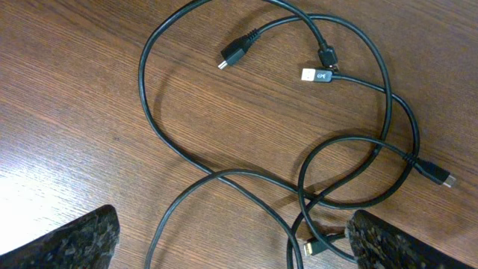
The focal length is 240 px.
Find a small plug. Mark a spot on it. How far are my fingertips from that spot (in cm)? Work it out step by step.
Where the fingertips would meet: pixel (237, 220), depth ≈ 9.5 cm
Small plug: pixel (236, 49), depth ≈ 23.8 cm
Forward = object depth − fingertip depth = 23.8 − 9.5 = 14.3 cm
Right of the fingertips ≈ -0.2 cm
Down from the fingertips ≈ -11.7 cm
Straight-line distance = √(forward² + right² + down²) = √(14.3² + (-0.2)² + (-11.7)²) = 18.5 cm
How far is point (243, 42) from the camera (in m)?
0.239
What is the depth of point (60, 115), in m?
0.247
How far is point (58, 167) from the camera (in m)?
0.243
